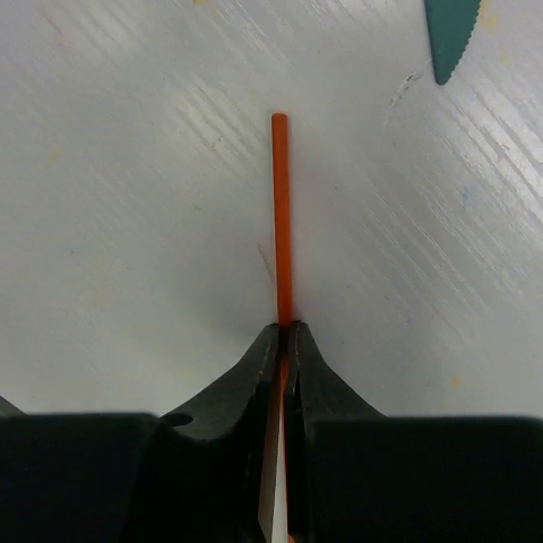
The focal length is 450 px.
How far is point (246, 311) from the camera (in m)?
0.151
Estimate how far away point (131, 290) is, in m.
0.153
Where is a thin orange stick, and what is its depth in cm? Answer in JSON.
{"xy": [279, 121], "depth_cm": 12.0}
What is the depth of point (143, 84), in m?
0.121
